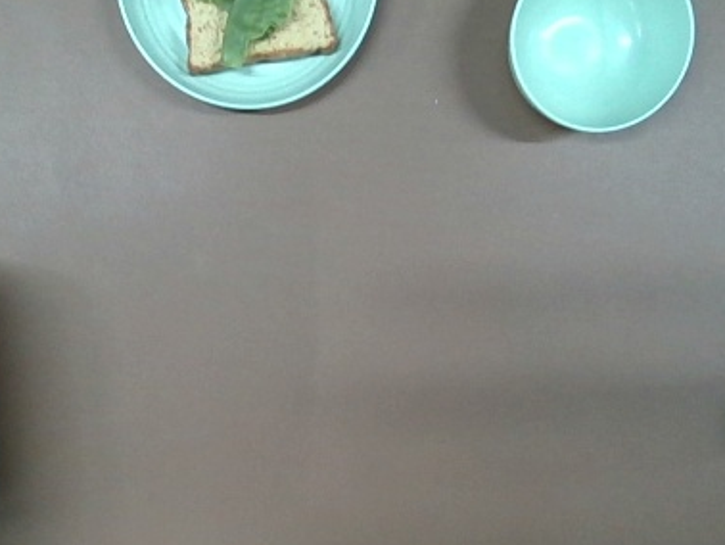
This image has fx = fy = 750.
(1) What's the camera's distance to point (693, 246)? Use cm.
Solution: 64.8
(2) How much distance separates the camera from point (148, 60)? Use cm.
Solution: 56.4
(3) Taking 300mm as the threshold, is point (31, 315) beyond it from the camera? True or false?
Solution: True
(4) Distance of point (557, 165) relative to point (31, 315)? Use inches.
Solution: 17.7
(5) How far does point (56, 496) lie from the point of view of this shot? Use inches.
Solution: 24.0
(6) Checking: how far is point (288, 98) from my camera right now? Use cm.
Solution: 58.1
